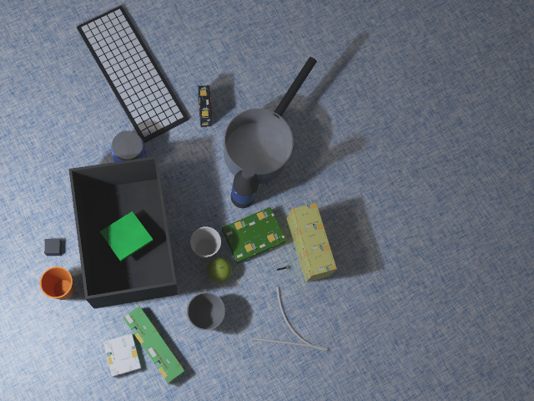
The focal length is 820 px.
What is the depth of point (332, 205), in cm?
206.7
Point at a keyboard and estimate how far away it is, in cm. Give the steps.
Position in the image: (132, 73)
Edge pixels: (99, 16), (165, 131)
Size in pixels = √((165 - 99)² + (131 - 16)²) = 133 px
Physical size ≈ 35.7 cm
Depth = focal length × physical size / size in pixels = 820 × 35.7 / 133 = 220.1 cm
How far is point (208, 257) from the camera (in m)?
1.98
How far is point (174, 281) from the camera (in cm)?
181.2
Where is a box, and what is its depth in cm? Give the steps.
Position in the image: (254, 235)
Edge pixels: (228, 246), (278, 224)
Size in pixels = √((278 - 228)² + (246 - 224)²) = 55 px
Physical size ≈ 13.3 cm
Depth = focal length × physical size / size in pixels = 820 × 13.3 / 55 = 198.3 cm
